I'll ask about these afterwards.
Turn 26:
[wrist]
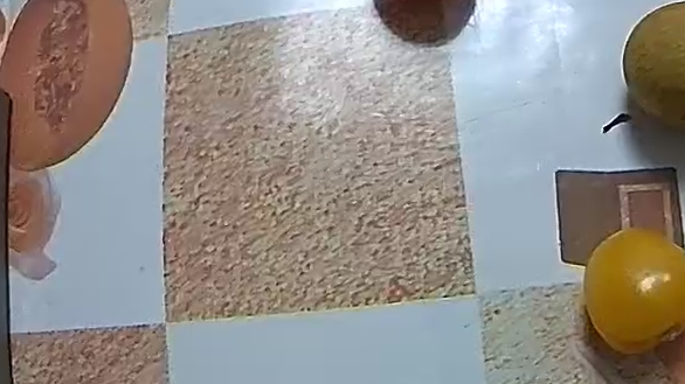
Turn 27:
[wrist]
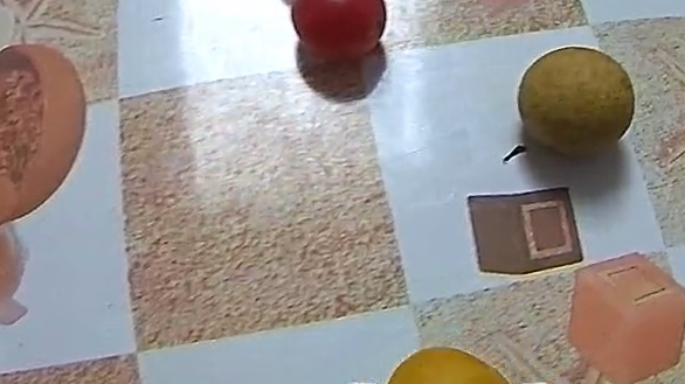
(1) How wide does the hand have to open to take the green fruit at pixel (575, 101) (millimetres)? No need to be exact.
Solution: around 28 millimeters
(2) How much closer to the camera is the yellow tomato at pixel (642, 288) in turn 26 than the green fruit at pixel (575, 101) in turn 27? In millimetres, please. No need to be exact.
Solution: 38 millimeters
